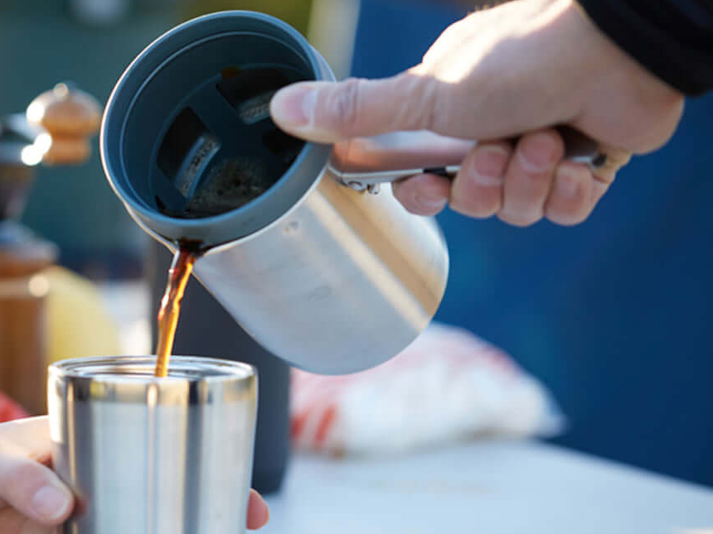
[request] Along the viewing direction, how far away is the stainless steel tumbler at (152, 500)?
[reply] 79.0 cm.
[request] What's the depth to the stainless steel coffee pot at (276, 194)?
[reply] 81.3 cm.
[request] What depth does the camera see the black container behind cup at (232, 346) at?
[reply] 103.9 cm.
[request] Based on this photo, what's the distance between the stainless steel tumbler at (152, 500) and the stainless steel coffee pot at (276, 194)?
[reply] 14.0 cm.
